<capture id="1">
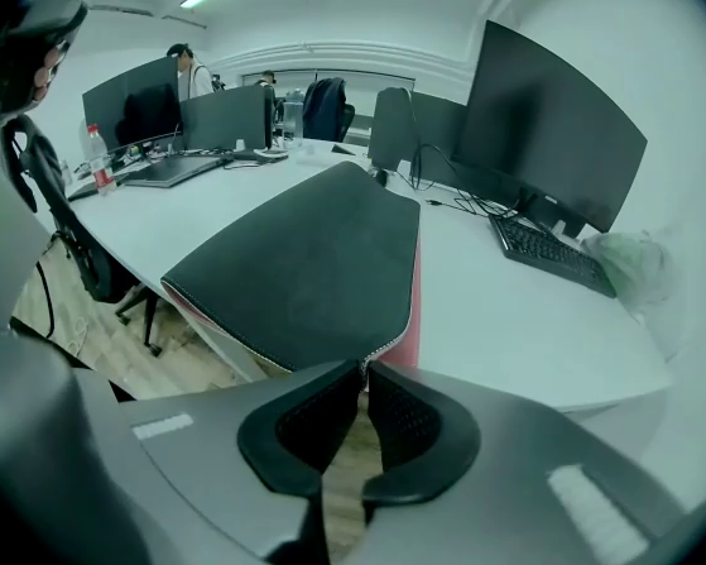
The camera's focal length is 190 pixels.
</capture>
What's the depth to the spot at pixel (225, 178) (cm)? ~39.1 cm
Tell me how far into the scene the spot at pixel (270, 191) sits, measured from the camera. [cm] ~35.6 cm
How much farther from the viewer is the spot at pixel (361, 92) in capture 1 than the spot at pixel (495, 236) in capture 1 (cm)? ~200.7 cm
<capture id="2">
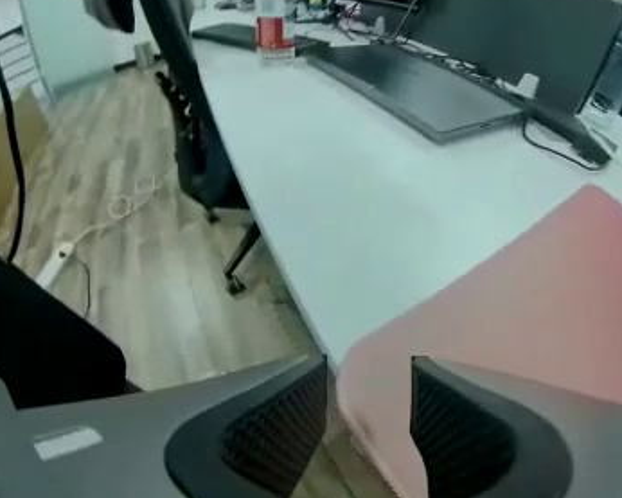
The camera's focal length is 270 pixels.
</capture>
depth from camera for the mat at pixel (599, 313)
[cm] ~13.2 cm
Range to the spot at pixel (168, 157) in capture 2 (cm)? ~154.6 cm
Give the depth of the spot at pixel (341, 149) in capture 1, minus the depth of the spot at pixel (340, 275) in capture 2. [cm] 41.0 cm
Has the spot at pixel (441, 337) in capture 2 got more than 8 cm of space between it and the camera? yes
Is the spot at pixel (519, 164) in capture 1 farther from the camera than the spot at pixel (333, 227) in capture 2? yes
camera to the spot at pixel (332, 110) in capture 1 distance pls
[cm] ~102.0 cm
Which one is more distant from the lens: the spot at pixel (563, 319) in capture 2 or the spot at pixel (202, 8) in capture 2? the spot at pixel (202, 8) in capture 2
